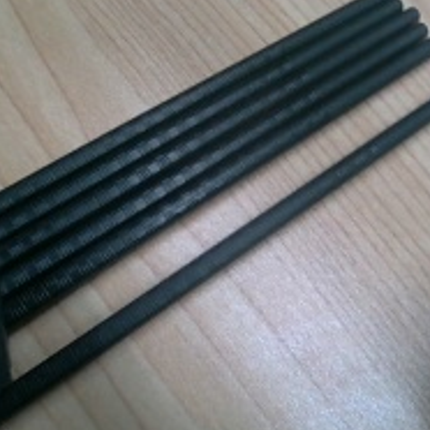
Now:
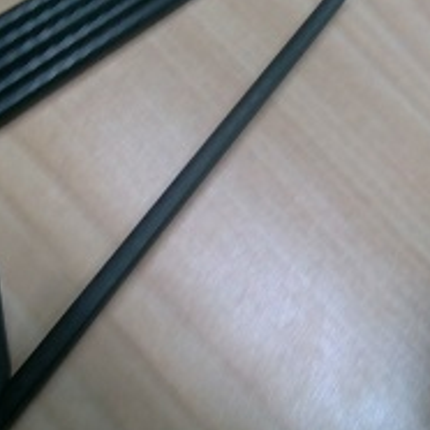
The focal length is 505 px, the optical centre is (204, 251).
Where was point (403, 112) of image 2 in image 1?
out of view
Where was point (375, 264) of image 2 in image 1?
out of view
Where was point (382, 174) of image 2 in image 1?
out of view
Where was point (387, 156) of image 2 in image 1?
out of view
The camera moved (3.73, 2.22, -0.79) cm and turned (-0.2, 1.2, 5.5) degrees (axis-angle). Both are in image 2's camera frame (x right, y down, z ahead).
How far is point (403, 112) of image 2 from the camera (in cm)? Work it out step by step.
Same point in image 1: out of view, so can't triangulate
Depth by eye ≈ 11.4 cm
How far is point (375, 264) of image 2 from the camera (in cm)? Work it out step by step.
Same point in image 1: out of view, so can't triangulate
Depth by eye ≈ 10.2 cm
